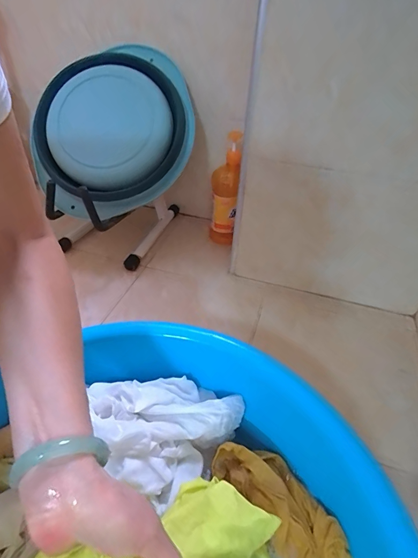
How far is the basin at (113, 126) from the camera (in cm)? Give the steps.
Edges: (104, 51), (103, 230)
Physical size ≈ 39.5 cm
Size in pixels = sqrt((104 - 103)^2 + (230 - 51)^2) = 179 px
Focal length ≈ 330 px
Distance from the camera = focal length * physical size / size in pixels = 330 * 39.5 / 179 = 72.8 cm
